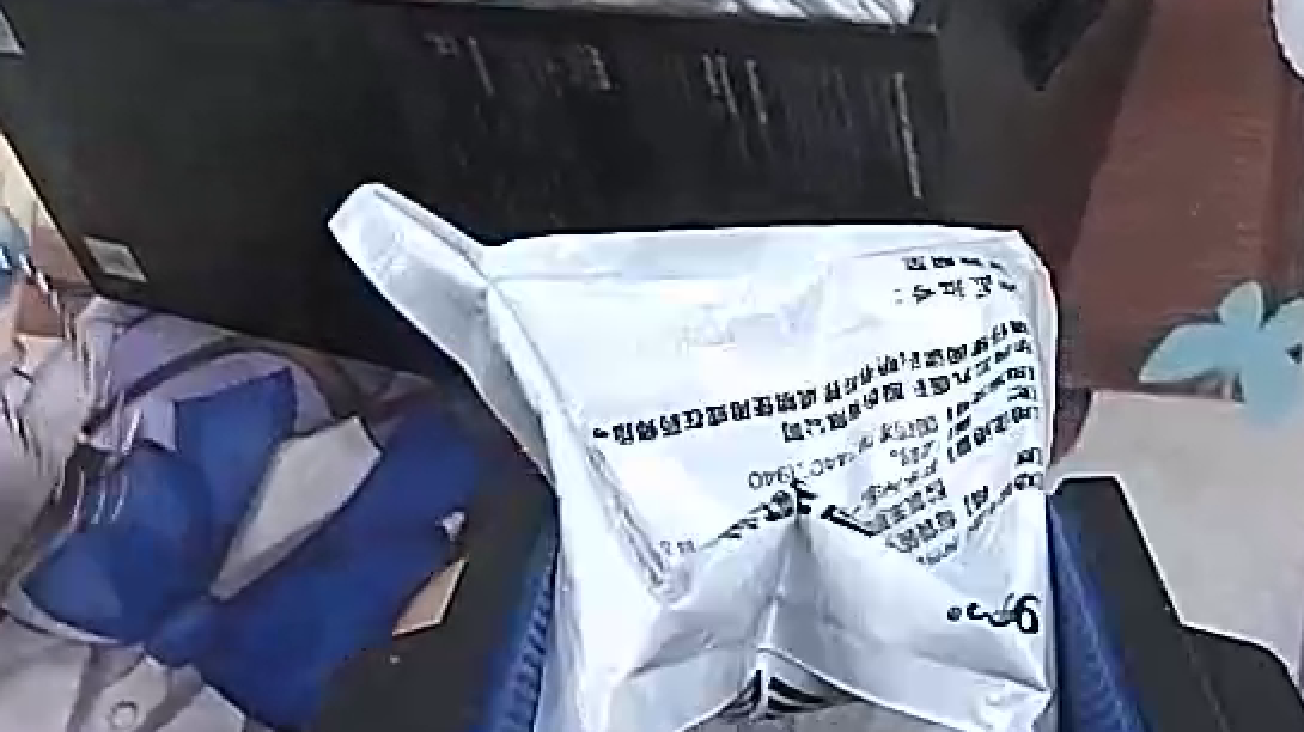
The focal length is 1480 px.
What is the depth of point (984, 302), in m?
0.125
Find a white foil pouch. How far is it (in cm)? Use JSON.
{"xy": [797, 443], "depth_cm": 11.6}
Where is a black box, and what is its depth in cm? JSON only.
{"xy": [185, 130], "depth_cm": 21.2}
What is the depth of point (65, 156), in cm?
23.1
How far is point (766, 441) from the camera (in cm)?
11.6
